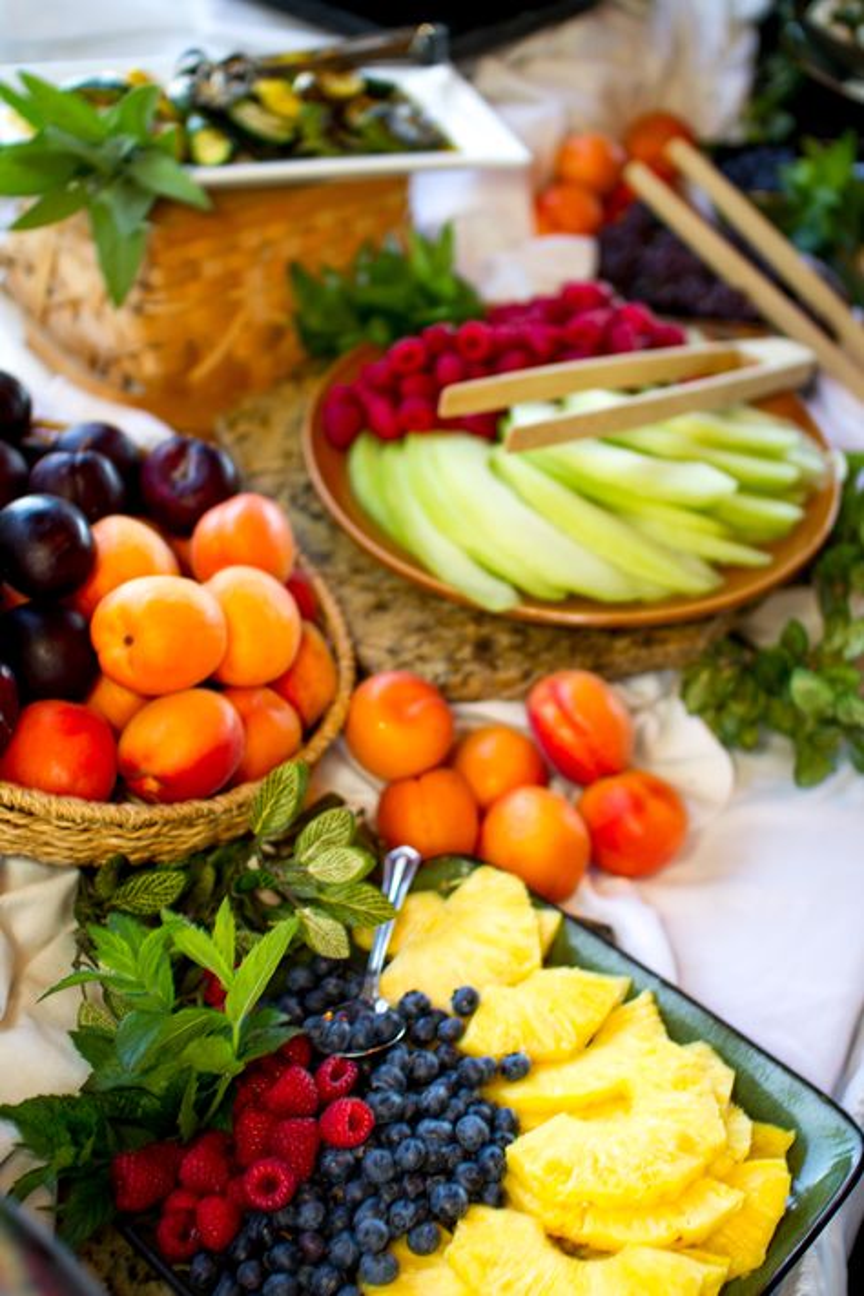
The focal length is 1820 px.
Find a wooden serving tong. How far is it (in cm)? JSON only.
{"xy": [638, 370], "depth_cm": 112.0}
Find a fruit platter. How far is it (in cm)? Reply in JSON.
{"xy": [575, 494], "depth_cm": 108.7}
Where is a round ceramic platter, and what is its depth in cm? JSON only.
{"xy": [573, 607], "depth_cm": 105.1}
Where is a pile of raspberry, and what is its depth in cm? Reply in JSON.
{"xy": [482, 356], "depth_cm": 113.1}
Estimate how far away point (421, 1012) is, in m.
0.858
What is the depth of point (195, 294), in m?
1.164
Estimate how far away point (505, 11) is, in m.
1.481
